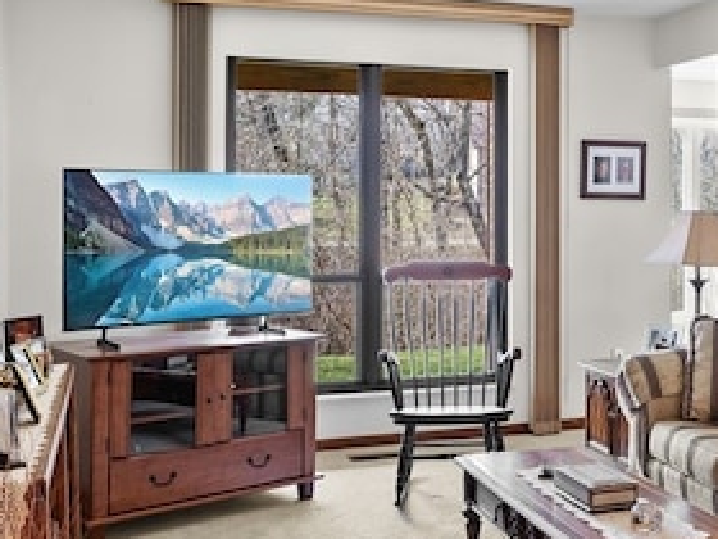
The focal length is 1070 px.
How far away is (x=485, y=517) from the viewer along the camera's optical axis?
12.5 ft

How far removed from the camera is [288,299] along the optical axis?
5.23 m

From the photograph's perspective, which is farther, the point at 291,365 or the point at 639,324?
the point at 639,324

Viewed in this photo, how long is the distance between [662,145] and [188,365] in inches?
127

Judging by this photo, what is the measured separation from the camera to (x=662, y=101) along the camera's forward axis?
20.7ft

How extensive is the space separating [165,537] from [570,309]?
2760 millimetres

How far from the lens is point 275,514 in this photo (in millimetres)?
4851

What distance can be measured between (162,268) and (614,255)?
2.77m

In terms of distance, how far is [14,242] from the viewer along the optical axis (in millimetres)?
5517

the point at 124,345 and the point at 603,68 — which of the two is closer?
the point at 124,345

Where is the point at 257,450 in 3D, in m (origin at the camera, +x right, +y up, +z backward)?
(-0.44, -0.80, -4.93)

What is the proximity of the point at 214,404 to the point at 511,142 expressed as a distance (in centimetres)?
240

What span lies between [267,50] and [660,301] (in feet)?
9.05

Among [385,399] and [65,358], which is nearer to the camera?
[65,358]

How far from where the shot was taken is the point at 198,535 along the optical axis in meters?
4.60

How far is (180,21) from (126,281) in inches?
59.5

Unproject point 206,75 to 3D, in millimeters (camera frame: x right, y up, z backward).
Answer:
(-775, 1005, -5621)

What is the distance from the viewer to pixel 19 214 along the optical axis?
5500 mm

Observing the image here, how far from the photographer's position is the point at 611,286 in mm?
6310

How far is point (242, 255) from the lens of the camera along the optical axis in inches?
200

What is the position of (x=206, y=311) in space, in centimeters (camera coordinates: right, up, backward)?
(-68, -19, -502)
